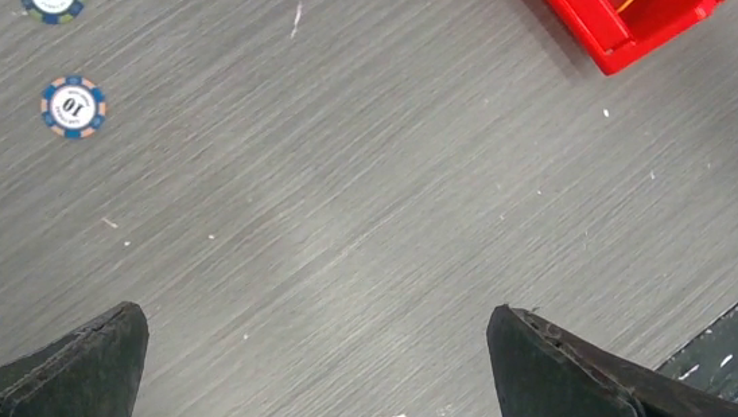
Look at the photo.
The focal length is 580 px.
Identify whichever of the spot at column 181, row 253 and the spot at column 634, row 10 lies farther from the camera. Answer in JSON.
=> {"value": "spot at column 634, row 10"}
Please report the distance between the lens and the spot at column 93, row 314. Give it in mm. Answer in JSON.
=> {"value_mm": 376}
What depth does the camera see the spot at column 352, row 109 at (mm)? Answer in JSON.
=> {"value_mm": 413}
distance camera the spot at column 325, row 322
Give it in mm. Answer in JSON.
=> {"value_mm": 409}
How far does the camera sit from the spot at column 566, row 104 (mm)? Answer in JSON.
=> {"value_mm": 446}
Give me the depth of the spot at column 160, row 289. Give it in mm. Answer in JSON.
=> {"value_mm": 385}
